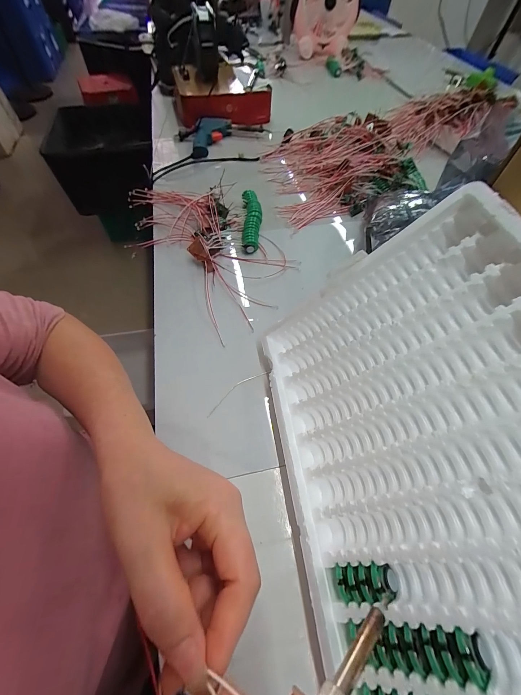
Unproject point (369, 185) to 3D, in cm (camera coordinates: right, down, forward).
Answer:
(21.5, -32.1, 54.1)

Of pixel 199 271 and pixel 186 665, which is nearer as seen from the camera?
pixel 186 665

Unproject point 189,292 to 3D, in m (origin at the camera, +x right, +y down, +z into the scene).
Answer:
(-0.112, -0.087, 0.431)

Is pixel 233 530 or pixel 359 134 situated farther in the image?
pixel 359 134

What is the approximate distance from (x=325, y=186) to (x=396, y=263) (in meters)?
0.377

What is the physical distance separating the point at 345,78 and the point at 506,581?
126.8cm

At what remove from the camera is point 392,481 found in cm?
23.2

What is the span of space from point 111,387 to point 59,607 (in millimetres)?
142

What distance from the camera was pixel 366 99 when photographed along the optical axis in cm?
96.0

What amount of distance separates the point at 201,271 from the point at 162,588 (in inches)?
15.88

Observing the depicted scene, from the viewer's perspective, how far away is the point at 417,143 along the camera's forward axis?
0.631m

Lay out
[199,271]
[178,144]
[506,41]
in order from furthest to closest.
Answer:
1. [506,41]
2. [178,144]
3. [199,271]

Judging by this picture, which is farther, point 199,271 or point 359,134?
point 359,134

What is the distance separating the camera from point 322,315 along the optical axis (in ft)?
1.038

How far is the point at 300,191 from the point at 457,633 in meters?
0.639

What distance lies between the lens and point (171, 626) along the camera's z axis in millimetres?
118

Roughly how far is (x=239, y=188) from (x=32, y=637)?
614mm

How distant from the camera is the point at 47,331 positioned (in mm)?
265

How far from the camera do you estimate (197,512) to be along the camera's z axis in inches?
5.81

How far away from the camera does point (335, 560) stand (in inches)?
8.82

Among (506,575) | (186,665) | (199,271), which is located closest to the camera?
(186,665)

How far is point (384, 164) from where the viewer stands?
0.527 metres

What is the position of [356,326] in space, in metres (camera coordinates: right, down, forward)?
(0.100, -0.022, 0.285)
